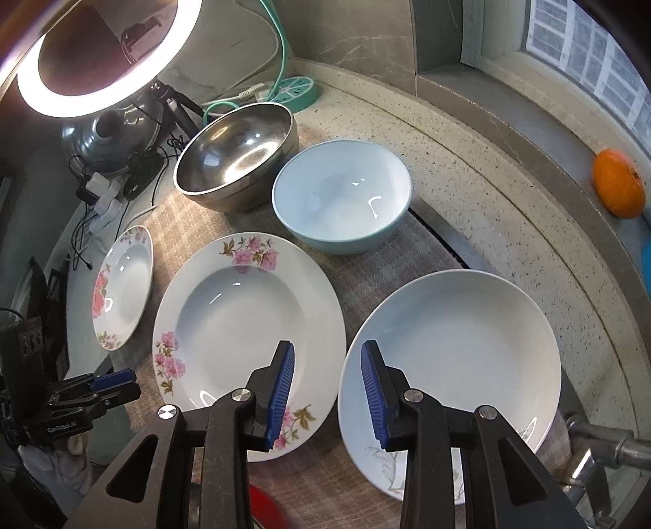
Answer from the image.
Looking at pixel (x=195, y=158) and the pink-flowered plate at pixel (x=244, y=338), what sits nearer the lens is the pink-flowered plate at pixel (x=244, y=338).
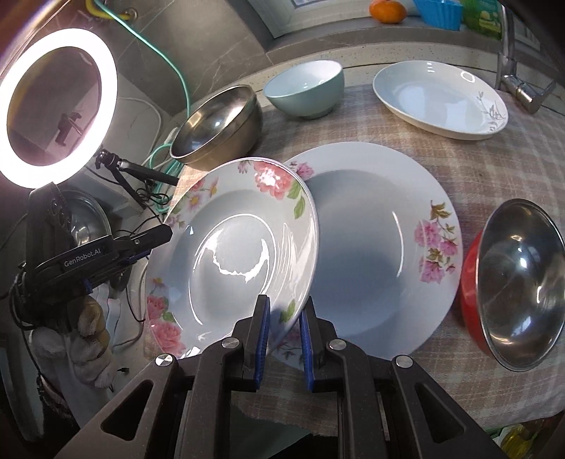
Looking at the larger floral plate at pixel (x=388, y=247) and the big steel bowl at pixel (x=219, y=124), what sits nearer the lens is the larger floral plate.
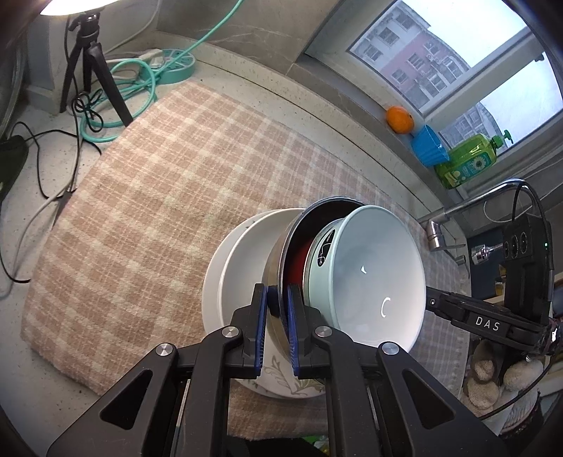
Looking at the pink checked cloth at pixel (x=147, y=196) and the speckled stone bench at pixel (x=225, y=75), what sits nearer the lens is the pink checked cloth.
